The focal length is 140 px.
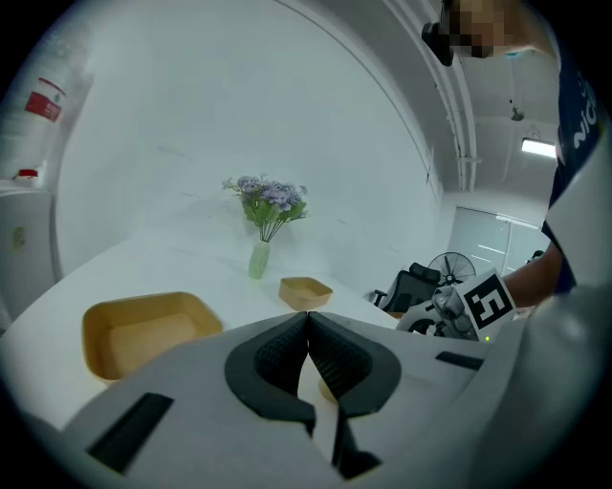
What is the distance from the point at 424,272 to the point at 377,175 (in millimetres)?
1286

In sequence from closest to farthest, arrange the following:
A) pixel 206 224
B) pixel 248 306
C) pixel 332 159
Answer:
pixel 248 306 → pixel 206 224 → pixel 332 159

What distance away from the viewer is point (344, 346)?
0.067 m

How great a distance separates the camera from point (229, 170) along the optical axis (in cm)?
43.1

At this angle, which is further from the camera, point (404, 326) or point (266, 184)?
point (266, 184)

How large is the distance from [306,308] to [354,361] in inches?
13.17

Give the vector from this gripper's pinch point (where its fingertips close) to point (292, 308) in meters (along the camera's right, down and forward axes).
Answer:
(-0.045, 0.121, 0.250)

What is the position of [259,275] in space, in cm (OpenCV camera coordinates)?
(-15.3, 10.7, 45.5)

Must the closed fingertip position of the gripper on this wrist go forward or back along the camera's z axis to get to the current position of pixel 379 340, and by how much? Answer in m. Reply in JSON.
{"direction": "back", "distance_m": 0.047}

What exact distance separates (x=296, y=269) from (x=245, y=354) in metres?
0.639

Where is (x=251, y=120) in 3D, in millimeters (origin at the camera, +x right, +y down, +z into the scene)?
(-197, -444, 414)

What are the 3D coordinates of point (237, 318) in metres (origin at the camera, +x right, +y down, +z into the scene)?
(-0.132, 0.146, 0.245)

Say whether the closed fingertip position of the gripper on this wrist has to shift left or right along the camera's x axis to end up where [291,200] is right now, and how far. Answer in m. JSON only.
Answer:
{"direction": "left", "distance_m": 0.050}

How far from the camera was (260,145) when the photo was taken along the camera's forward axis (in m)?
0.460

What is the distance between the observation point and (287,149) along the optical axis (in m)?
0.517

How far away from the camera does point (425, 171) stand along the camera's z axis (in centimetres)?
137.7

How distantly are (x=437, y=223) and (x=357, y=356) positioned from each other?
3211 mm

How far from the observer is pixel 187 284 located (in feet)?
0.885

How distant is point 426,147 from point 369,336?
229.2 cm

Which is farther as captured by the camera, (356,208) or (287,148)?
(356,208)

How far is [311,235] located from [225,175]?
44.1cm

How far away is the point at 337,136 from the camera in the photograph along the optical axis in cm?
62.3

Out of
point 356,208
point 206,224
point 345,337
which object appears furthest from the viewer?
point 356,208

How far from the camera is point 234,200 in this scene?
0.468 meters

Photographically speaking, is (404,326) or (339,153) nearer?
(404,326)

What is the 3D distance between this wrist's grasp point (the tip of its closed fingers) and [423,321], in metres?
0.198

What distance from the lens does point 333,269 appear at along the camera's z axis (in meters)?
0.831
